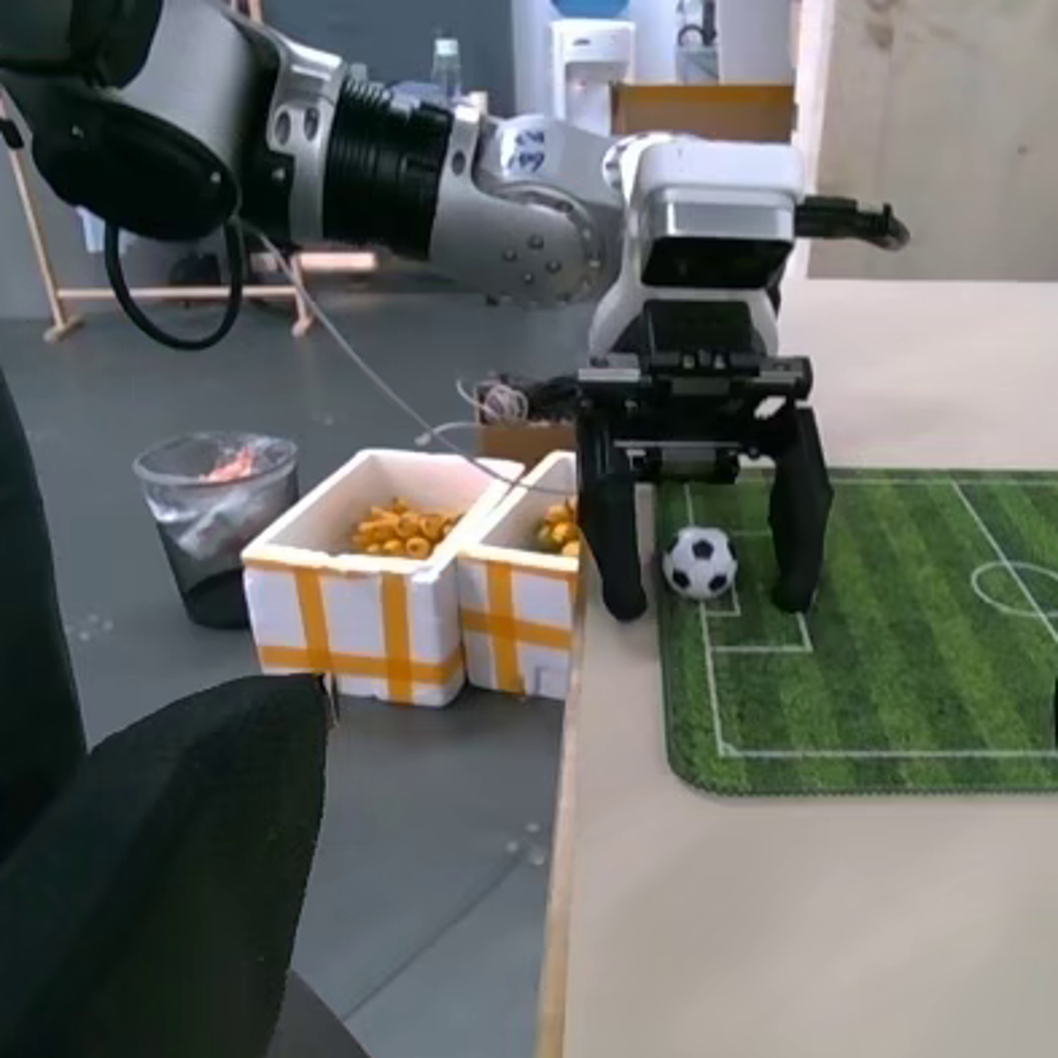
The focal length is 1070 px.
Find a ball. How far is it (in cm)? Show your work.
Position in the image: (701, 566)
Edge pixels: (663, 562), (736, 562)
Apparent size = 736 - 663 = 73 px
Actual size ≈ 2.3 cm
Distance = focal length · actual size / apparent size = 1070 · 2.3 / 73 = 33.7 cm
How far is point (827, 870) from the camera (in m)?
0.230
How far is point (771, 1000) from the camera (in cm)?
19.9
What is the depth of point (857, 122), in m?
1.199
